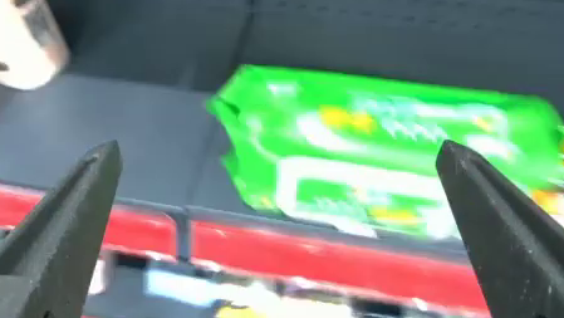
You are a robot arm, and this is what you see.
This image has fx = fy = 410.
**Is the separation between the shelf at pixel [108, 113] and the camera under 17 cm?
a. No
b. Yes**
a. No

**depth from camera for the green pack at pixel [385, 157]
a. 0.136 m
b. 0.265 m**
b. 0.265 m

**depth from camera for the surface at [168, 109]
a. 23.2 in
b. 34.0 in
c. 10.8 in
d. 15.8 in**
d. 15.8 in

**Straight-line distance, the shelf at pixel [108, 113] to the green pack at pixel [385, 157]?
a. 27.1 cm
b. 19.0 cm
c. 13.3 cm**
a. 27.1 cm

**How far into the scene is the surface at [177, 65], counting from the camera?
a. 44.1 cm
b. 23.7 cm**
a. 44.1 cm

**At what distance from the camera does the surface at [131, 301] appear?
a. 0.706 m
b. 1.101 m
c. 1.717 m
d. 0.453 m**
a. 0.706 m

